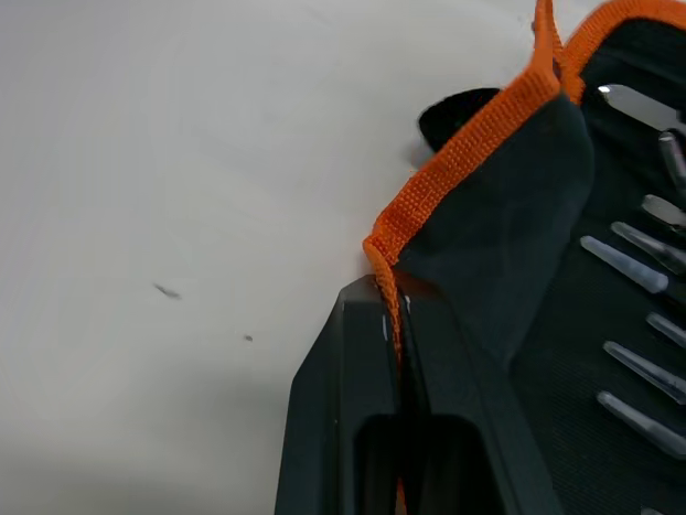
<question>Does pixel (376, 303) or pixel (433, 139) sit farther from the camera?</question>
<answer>pixel (433, 139)</answer>
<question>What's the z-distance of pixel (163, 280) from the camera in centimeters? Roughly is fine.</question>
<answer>roughly 10 centimetres</answer>
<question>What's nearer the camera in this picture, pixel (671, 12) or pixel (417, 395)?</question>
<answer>pixel (417, 395)</answer>
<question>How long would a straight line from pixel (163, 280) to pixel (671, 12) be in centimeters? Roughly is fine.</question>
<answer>roughly 18 centimetres</answer>
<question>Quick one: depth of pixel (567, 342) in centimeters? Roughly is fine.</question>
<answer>roughly 11 centimetres</answer>
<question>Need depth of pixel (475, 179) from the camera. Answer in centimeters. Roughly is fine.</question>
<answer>roughly 11 centimetres</answer>
